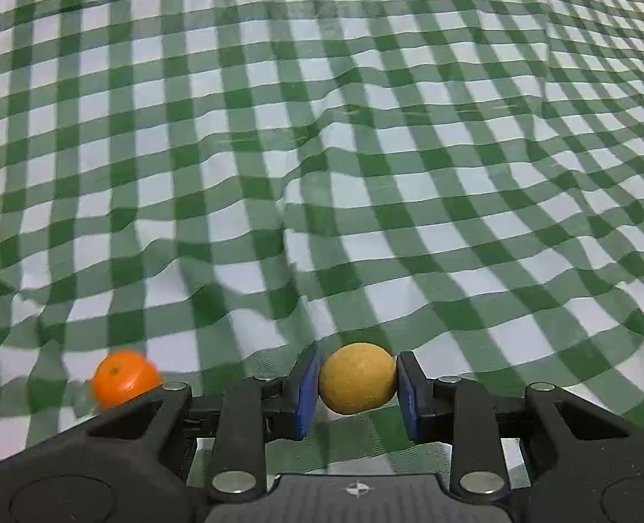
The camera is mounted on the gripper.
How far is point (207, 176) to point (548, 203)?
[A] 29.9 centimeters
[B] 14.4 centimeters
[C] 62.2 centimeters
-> [A]
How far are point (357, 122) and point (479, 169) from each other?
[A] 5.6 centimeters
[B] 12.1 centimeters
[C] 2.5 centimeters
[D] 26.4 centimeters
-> [B]
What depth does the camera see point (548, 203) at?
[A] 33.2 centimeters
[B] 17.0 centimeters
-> [A]
